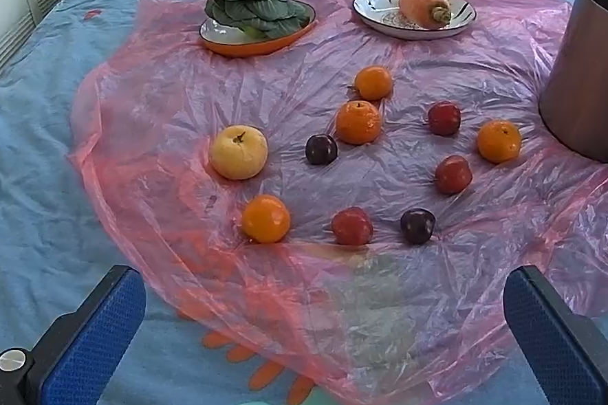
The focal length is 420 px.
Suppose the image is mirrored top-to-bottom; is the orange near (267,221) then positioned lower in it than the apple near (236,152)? no
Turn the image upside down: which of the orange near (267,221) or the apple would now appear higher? the orange
